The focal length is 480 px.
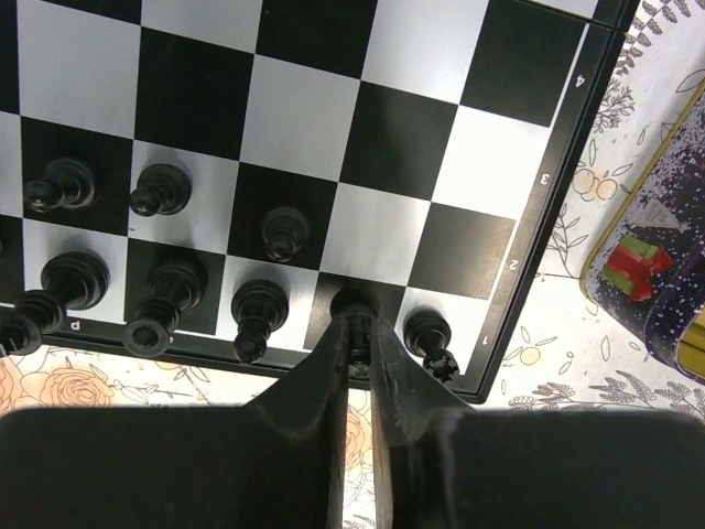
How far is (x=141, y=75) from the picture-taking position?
13.8cm

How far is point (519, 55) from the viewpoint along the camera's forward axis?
0.471 feet

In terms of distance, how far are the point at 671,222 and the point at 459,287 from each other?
0.07m

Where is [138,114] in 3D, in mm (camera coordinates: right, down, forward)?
(-63, -44, 142)

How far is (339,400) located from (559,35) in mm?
128

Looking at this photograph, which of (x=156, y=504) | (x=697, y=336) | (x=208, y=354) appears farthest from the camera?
(x=697, y=336)

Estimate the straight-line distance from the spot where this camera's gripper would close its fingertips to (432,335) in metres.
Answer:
0.03

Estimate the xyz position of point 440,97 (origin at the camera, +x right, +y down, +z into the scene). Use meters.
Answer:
(0.027, -0.051, 0.146)

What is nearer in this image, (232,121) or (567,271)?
(232,121)

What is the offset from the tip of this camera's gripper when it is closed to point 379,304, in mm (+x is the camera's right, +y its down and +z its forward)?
(7, -6, 22)

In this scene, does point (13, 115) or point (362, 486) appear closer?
point (13, 115)

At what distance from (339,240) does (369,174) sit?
0.02 meters

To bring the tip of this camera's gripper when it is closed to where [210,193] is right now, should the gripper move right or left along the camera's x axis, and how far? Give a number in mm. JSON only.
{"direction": "left", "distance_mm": 48}

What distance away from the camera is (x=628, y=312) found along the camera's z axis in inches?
6.38

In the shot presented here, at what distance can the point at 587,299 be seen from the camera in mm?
196

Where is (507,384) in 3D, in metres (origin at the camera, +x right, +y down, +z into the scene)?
(0.069, 0.053, 0.209)

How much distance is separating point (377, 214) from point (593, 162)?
8.6cm

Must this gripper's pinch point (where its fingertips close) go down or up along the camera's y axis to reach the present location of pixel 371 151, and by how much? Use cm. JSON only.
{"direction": "up", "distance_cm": 5.6}

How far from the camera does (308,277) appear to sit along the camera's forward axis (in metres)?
0.17

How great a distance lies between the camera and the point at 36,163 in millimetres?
145

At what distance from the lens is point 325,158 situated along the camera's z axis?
0.15 meters

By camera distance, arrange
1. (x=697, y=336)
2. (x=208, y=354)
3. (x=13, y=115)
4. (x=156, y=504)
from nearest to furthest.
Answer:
1. (x=156, y=504)
2. (x=13, y=115)
3. (x=208, y=354)
4. (x=697, y=336)

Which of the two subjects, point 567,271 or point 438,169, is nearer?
point 438,169

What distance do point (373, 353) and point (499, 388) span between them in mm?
121

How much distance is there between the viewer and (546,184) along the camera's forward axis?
6.28 inches

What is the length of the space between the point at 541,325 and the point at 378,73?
12.4cm

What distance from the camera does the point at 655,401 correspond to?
0.22 meters
